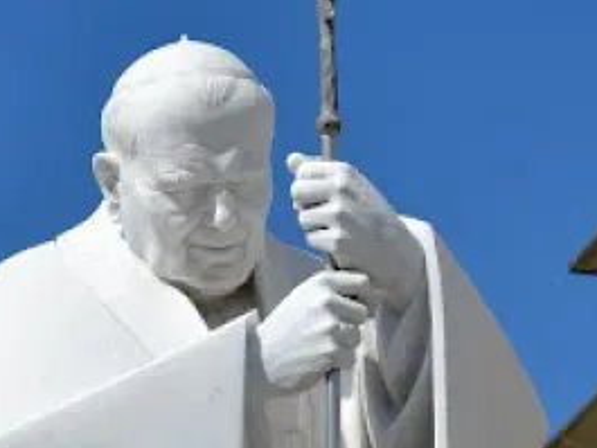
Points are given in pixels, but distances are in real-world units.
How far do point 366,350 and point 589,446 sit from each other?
63148mm

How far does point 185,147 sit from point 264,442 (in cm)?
79

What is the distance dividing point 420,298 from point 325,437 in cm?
49

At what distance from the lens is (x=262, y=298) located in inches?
523

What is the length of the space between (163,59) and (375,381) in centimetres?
100

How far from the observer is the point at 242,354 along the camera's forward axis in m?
12.2

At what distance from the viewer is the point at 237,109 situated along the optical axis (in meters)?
12.8

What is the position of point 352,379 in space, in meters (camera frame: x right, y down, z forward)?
(0.14, 0.41, 13.13)

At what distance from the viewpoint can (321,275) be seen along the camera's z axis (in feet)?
40.2

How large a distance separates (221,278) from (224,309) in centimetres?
23

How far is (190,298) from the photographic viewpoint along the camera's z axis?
43.3 ft

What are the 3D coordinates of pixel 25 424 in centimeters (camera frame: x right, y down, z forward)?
(-67, 49, 1225)

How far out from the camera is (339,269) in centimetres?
1242

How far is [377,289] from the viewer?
12561mm

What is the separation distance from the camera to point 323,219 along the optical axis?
12257mm

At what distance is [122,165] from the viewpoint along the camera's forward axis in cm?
1303

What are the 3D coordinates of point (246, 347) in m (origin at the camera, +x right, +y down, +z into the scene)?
(-0.13, 0.30, 12.25)
